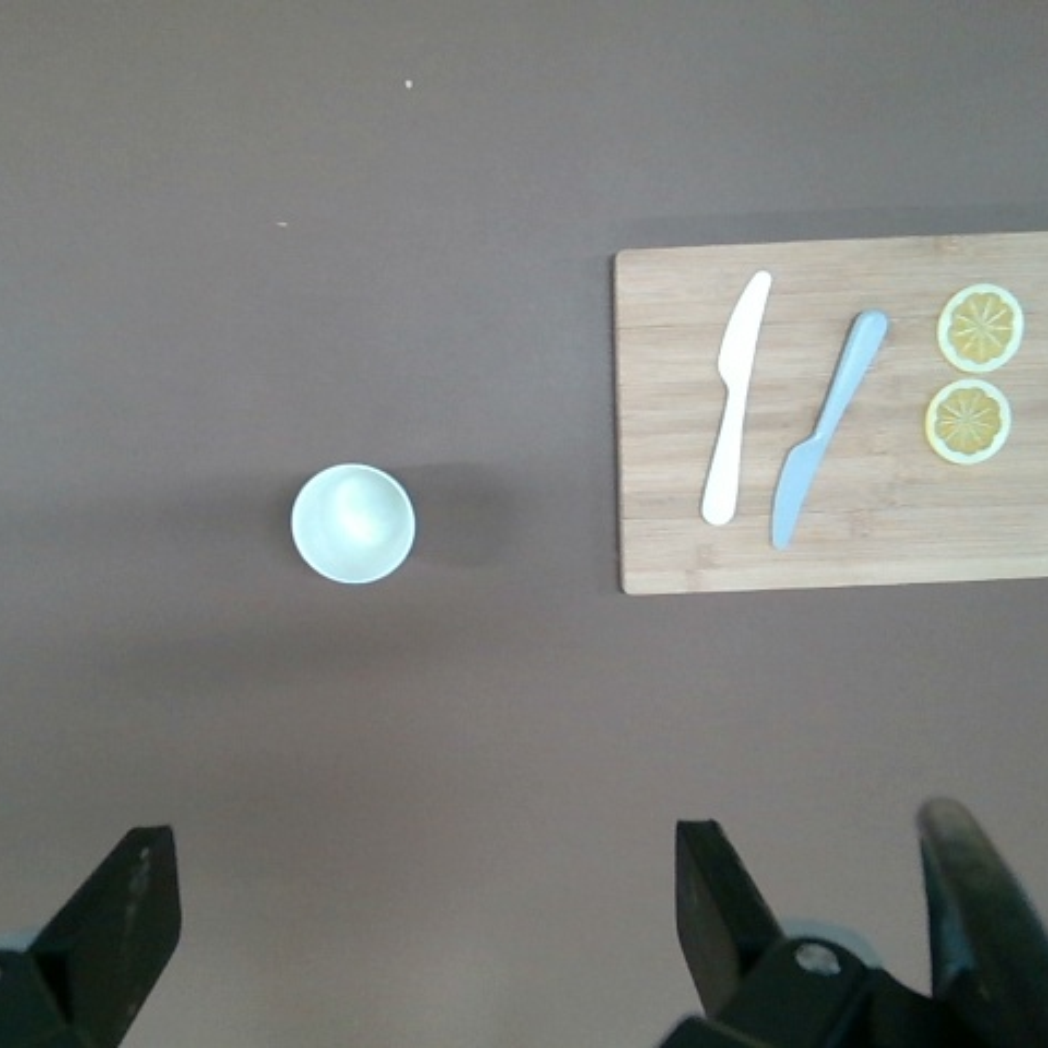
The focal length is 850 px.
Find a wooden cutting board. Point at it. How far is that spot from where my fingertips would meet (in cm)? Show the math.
Where the fingertips would meet: at (425, 835), depth ≈ 16.4 cm
Wooden cutting board: at (896, 514), depth ≈ 59.1 cm
Ahead = object depth − fingertip depth = 59.1 − 16.4 = 42.7 cm
Right of the fingertips ≈ 30.3 cm
Down from the fingertips ≈ -6.9 cm
Distance = √(ahead² + right² + down²) = √(42.7² + 30.3² + (-6.9)²) = 52.8 cm
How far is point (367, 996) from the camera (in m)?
0.659
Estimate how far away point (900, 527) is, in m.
0.593
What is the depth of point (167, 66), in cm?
57.0
